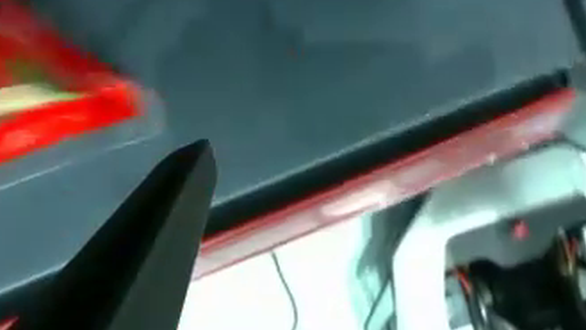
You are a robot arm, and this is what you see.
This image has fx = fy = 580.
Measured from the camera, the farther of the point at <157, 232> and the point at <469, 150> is the point at <469, 150>.
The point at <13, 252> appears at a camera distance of 22.5 cm.
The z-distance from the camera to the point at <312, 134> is 21.7 cm.
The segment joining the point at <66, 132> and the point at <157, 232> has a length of 12.3 cm.
